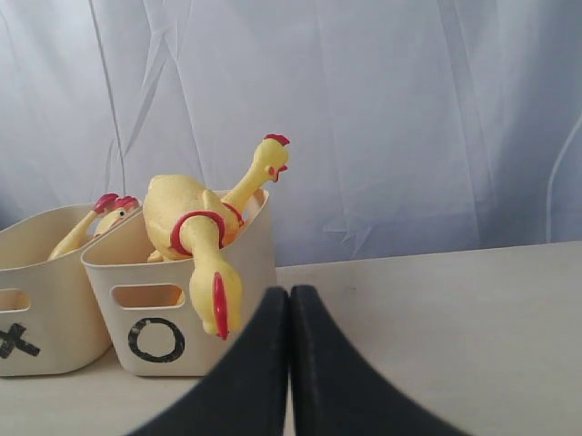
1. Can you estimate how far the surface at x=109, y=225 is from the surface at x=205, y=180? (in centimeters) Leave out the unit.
25.3
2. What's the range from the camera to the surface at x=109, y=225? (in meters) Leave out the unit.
0.611
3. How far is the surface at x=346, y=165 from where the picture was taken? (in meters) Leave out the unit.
0.787
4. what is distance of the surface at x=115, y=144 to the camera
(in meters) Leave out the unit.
0.844
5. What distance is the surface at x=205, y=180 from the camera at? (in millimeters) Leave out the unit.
838
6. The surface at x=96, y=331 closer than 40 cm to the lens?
no
